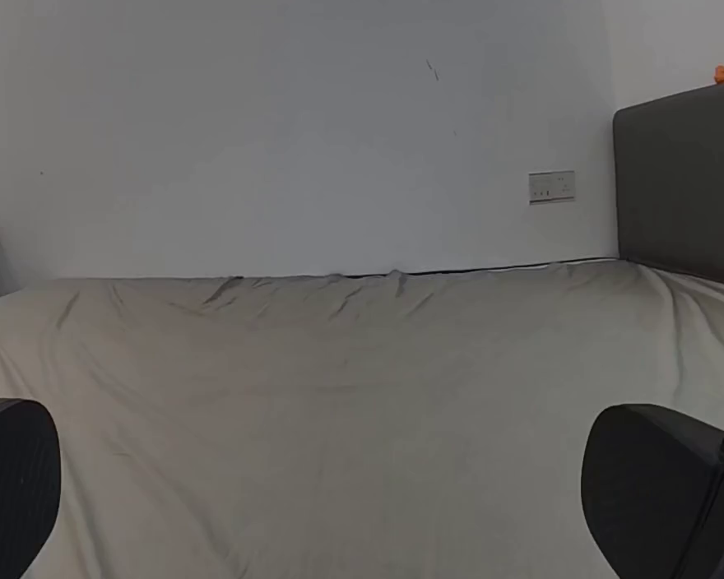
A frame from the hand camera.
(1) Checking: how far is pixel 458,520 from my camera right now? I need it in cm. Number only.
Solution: 42.4
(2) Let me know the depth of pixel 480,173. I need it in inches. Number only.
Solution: 57.2
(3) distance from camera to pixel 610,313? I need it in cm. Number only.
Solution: 94.1
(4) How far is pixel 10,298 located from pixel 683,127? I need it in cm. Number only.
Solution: 199.6
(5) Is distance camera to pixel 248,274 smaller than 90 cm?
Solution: no
